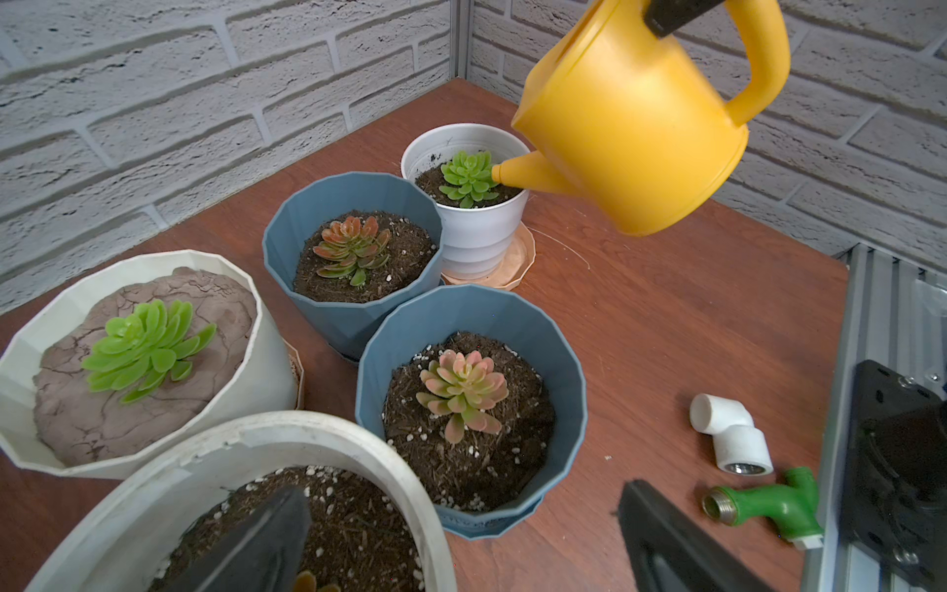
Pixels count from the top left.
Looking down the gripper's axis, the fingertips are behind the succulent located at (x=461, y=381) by 120 millimeters.
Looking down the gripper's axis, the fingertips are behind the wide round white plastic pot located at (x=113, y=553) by 21 millimeters.
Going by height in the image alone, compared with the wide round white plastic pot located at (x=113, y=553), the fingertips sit higher.
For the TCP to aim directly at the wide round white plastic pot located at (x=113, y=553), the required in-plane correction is 154 millimeters to the left and 67 millimeters down.
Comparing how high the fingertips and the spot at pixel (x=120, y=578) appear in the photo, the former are higher.
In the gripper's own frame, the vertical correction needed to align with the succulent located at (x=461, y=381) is 58 millimeters down.
